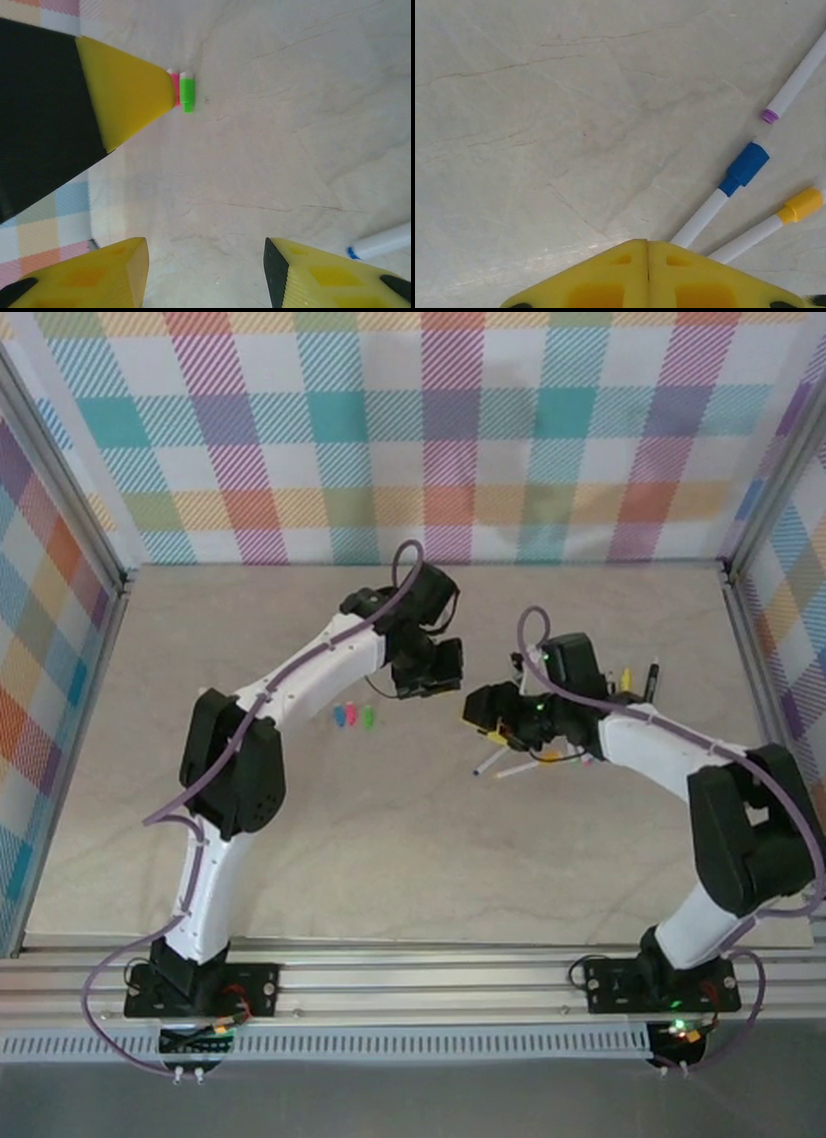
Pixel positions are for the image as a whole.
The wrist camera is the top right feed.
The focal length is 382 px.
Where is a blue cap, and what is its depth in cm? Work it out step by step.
Pixel: (745, 165)
Edge pixels: (724, 191), (762, 148)
Apparent size = √((762 - 724)² + (191 - 148)²) = 57 px
Physical size ≈ 3.4 cm
Distance from the camera = focal length × physical size / apparent size = 382 × 3.4 / 57 = 22.8 cm
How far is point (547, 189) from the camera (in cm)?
18.8
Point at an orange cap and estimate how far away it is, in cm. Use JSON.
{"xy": [802, 204], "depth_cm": 25.1}
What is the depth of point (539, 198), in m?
0.187
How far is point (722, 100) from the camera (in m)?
0.219
